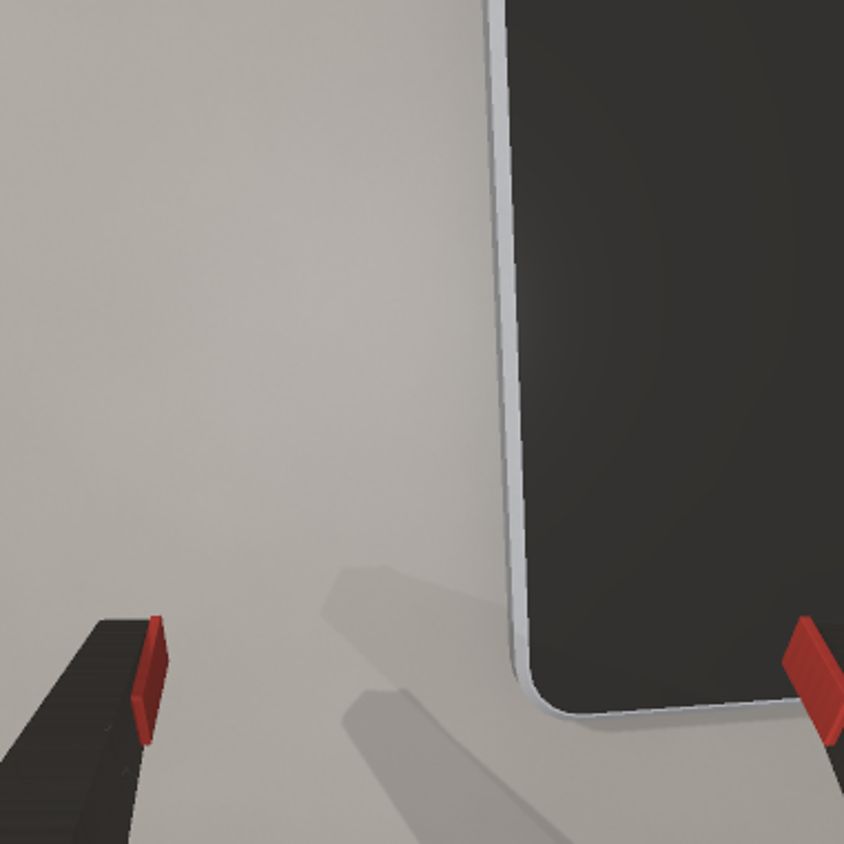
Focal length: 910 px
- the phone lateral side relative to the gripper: Right
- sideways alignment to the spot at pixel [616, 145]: 0.02 metres to the right
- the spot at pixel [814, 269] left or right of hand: Right
